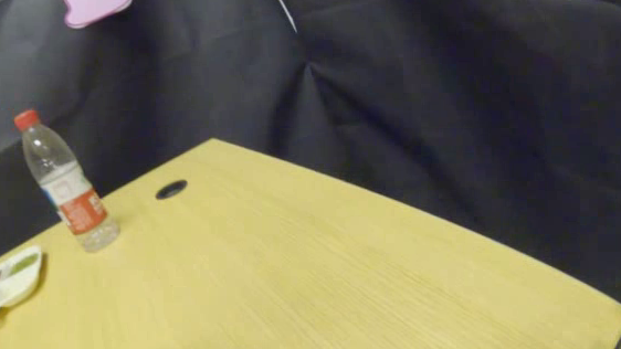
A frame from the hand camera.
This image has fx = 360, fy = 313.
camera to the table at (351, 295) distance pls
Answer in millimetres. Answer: 259
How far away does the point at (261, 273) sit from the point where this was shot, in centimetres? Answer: 30.7
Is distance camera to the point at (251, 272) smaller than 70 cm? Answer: yes
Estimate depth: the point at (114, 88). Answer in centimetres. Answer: 70.9
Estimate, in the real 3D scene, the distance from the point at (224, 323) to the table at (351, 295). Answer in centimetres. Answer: 10.5
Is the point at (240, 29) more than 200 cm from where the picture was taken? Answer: no
